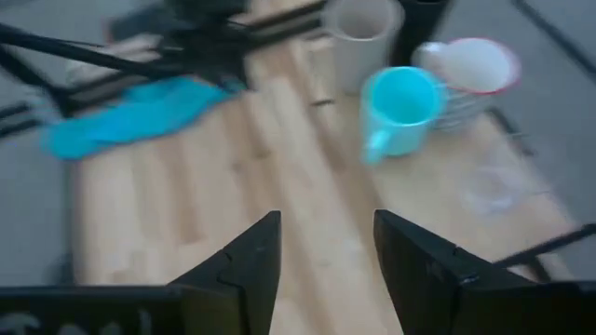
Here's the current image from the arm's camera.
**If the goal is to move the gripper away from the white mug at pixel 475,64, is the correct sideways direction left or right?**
left

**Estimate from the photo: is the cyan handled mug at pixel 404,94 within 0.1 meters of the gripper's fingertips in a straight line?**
no

